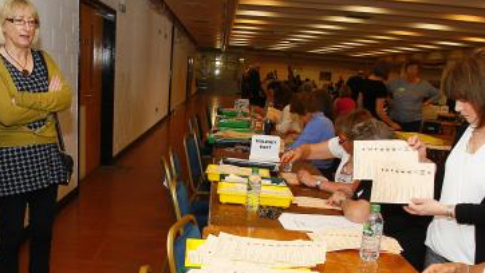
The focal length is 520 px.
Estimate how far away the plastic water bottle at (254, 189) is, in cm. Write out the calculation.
Endpoints: (254, 170), (252, 214)
Real size ≈ 21.0 cm
Size in pixels = sqrt((254 - 252)^2 + (214 - 170)^2) = 44 px
Distance = focal length * real size / size in pixels = 520 * 21.0 / 44 = 248.2 cm
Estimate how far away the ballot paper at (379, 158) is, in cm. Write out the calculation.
Endpoints: (352, 161), (419, 159)
Real size ≈ 25.6 cm
Size in pixels = sqrt((419 - 352)^2 + (161 - 159)^2) = 67 px
Distance = focal length * real size / size in pixels = 520 * 25.6 / 67 = 198.7 cm
